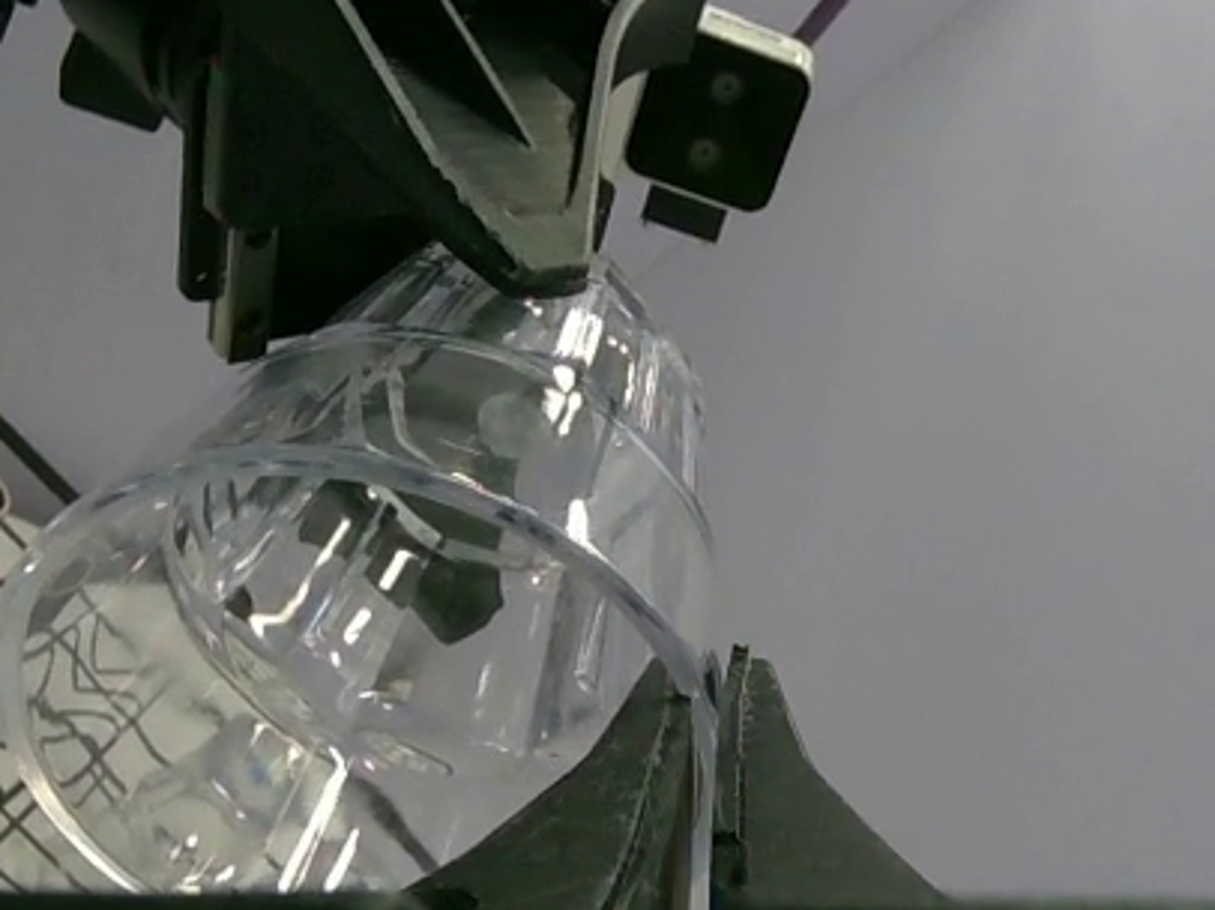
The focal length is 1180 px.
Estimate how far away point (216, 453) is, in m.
0.13
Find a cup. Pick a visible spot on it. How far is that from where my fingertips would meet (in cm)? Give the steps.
Where the fingertips would meet: pixel (711, 683), depth ≈ 14.9 cm
Cup: pixel (294, 660), depth ≈ 16.6 cm
Ahead = object depth − fingertip depth = 16.6 − 14.9 = 1.7 cm
Right of the fingertips ≈ -6.0 cm
Down from the fingertips ≈ -0.1 cm
Straight-line distance = √(ahead² + right² + down²) = √(1.7² + (-6.0)² + (-0.1)²) = 6.2 cm
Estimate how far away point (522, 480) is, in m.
0.13
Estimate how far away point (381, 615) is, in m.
0.17
